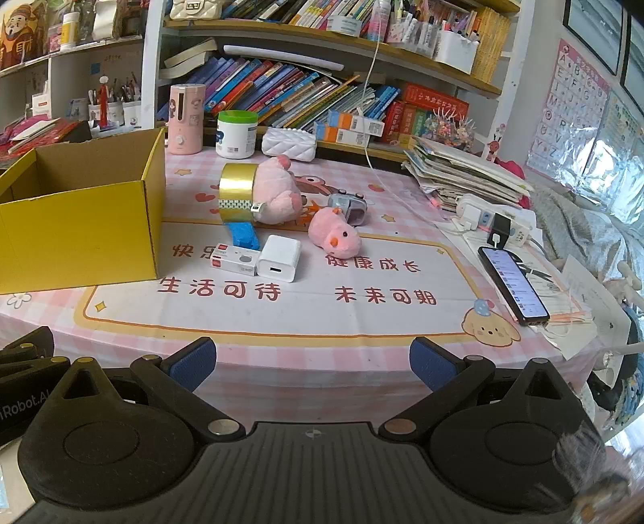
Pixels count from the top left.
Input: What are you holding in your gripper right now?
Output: Nothing
Input: What's the actual width across the blue block at 243,236 (cm)?
Output: 3.1
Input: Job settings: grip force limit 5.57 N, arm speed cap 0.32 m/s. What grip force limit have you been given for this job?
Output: 5.57 N
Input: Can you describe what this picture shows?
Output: A desk with a pink and white checked cover holds an open box, soft toys, small white items and a phone, with shelves full of books behind and a dark gripper in front.
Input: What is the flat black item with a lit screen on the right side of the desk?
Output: A smartphone
Input: I want the one farther from the camera, the worktop at 281,322 or the smaller pink plush chick at 333,233.
Output: smaller pink plush chick
